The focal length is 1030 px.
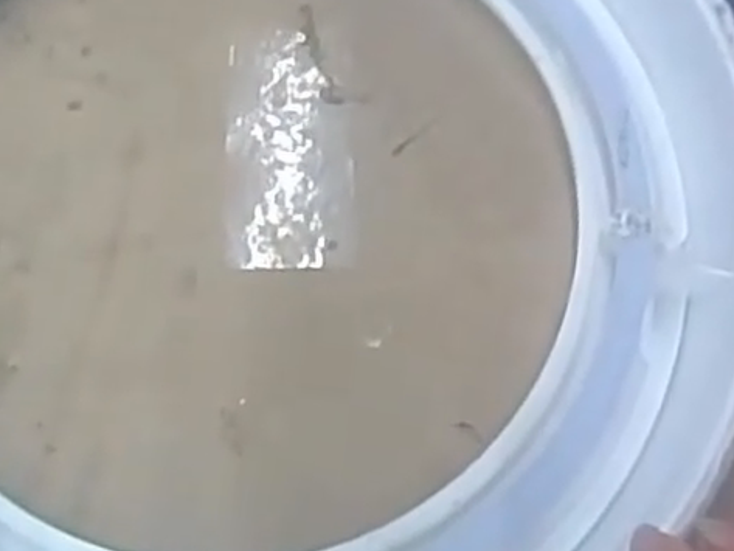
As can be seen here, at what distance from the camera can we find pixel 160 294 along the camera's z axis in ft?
0.749

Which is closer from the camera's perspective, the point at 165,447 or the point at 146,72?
the point at 165,447

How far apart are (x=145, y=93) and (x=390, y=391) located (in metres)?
0.091

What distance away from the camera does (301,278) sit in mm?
233

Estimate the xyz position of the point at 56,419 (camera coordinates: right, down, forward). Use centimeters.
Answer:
(-6.6, 3.1, 21.9)

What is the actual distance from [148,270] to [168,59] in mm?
54

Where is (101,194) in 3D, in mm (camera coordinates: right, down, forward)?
(-62, -19, 234)

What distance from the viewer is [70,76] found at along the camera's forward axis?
24.2 cm

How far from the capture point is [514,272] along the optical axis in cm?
23.3

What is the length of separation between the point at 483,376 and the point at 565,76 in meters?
0.071

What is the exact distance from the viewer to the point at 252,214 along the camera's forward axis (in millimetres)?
235

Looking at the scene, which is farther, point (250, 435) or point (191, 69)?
point (191, 69)

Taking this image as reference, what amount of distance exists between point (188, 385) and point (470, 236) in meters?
0.071

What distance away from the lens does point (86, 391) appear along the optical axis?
221 millimetres

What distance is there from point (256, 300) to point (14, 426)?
0.058 metres

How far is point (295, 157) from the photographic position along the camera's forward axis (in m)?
0.239

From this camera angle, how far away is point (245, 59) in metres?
0.245

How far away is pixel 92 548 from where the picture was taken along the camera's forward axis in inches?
8.06

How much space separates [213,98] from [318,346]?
0.065 m

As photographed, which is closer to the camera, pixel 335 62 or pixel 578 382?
pixel 578 382

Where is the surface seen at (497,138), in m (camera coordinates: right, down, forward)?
(0.030, -0.032, 0.241)
